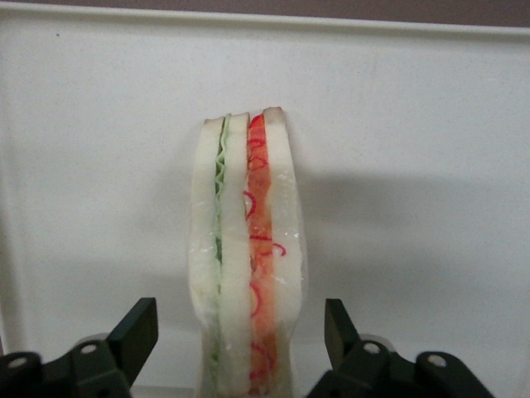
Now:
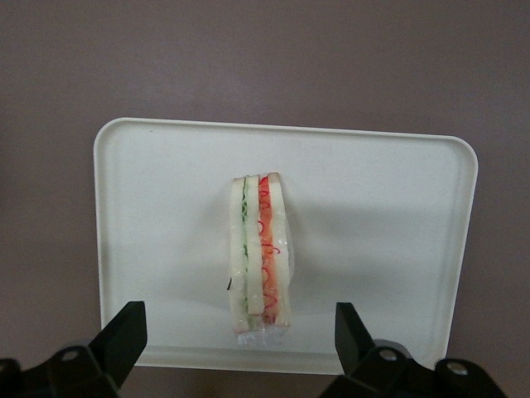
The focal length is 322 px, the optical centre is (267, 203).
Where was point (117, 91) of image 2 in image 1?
out of view
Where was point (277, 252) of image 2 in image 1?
[281, 253]
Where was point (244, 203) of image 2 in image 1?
[220, 161]
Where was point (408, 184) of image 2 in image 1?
[510, 129]
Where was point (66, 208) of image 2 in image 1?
out of view
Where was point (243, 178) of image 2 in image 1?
[221, 119]
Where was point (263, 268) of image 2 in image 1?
[252, 285]
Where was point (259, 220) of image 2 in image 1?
[247, 190]
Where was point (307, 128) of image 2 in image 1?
[335, 25]
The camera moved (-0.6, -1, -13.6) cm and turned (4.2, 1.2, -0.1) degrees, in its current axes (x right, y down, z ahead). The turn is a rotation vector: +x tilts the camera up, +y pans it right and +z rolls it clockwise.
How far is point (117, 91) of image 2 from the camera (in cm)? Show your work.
Same point in image 1: out of view, so can't triangulate
Depth ~ 31.4 cm
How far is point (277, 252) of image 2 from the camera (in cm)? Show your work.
Same point in image 1: (281, 253)
Lens distortion: small
Without the rotation = (281, 253) rotated by (-4.2, -1.2, 0.1) degrees = (274, 277)
Parallax in y = 277 - 252 = 25 px
Pixels from centre = 277 - 203 = 74 px
Depth = (focal length * move down - pixels from centre * move ahead) / parallax = (322 * (-1) - 74 * (-13.6)) / 25 = (-322 - (-1006.4)) / 25 = 684.4 / 25 = 27.4 cm
